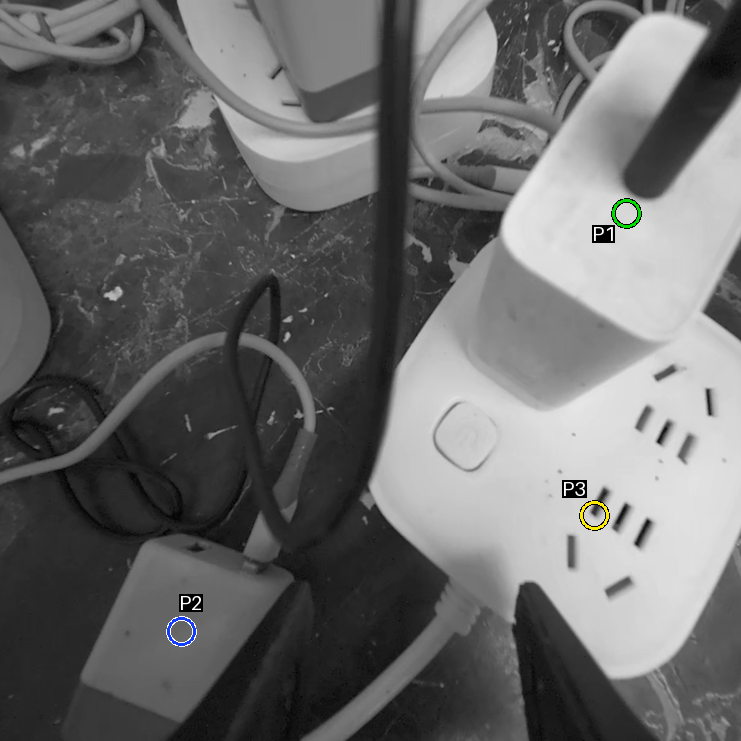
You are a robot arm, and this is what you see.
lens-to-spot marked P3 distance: 10.8 centimeters
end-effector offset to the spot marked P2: left by 5.8 centimeters / down by 1.5 centimeters / forward by 0.6 centimeters
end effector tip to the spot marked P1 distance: 8.6 centimeters
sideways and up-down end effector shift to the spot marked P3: right by 4.8 centimeters / up by 0.7 centimeters
